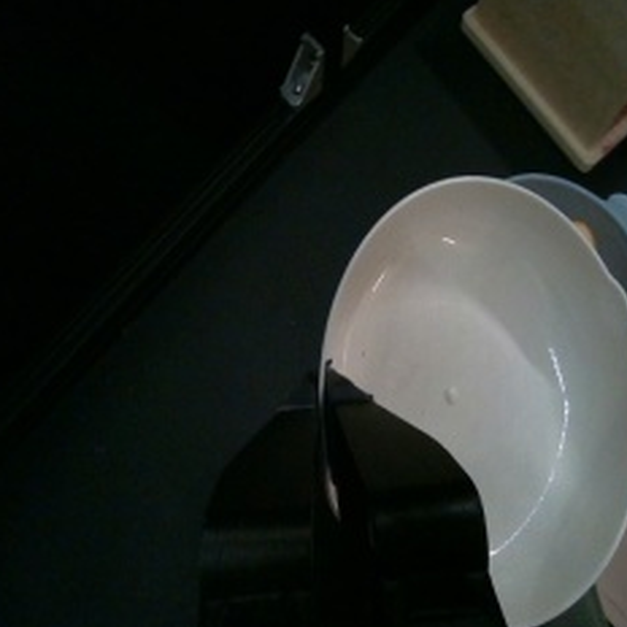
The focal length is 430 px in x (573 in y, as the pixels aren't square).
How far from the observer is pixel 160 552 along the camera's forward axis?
0.229 m

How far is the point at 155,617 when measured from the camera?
0.722 ft

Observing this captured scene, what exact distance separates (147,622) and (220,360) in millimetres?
113

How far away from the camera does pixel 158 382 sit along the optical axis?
0.841ft

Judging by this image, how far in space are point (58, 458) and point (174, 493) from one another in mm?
71

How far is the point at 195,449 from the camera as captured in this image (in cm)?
24.5

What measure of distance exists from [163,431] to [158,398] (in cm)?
1.6

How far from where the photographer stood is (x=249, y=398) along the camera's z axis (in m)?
0.255

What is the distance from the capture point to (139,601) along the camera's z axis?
22.2 cm

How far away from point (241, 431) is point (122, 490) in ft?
0.234

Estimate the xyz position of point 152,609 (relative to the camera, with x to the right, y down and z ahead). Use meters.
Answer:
(-0.086, 0.118, 0.221)

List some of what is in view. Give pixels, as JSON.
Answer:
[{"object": "pan", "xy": [493, 382]}]

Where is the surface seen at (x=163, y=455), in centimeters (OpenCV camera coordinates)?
(-8.7, 6.2, 24.4)

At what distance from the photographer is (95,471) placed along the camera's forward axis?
241 mm

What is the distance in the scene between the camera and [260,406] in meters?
0.253
